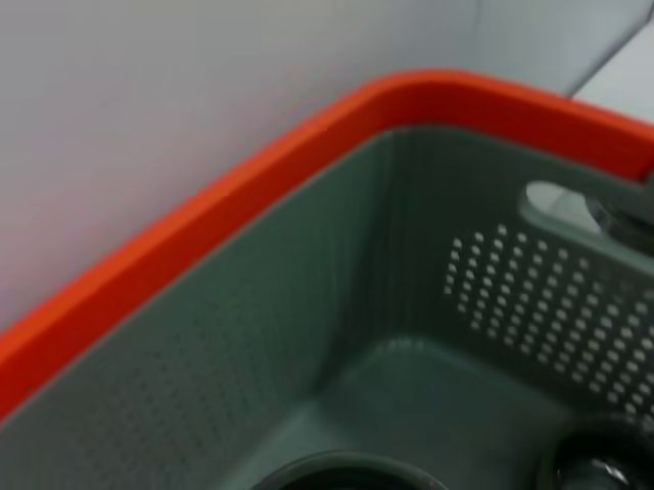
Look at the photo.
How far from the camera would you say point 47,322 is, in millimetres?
Around 199 mm.
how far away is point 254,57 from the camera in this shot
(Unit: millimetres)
Its depth is about 252 mm.
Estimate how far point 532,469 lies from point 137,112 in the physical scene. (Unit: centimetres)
Straight line: 27.7 cm.
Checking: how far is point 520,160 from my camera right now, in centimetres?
27.3 cm.
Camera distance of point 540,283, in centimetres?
Roughly 31.2 cm from the viewpoint.
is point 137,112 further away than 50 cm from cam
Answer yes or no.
No.
